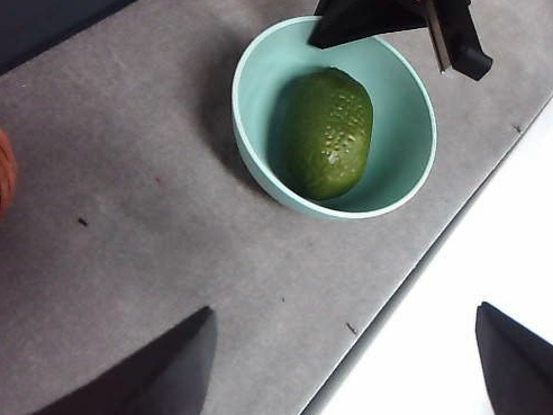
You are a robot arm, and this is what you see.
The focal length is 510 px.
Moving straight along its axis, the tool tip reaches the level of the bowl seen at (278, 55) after 0.198 m.
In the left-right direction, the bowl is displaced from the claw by 0.041 m to the left.
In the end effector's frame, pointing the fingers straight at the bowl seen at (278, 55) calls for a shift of 0.041 m to the left and 0.044 m up.
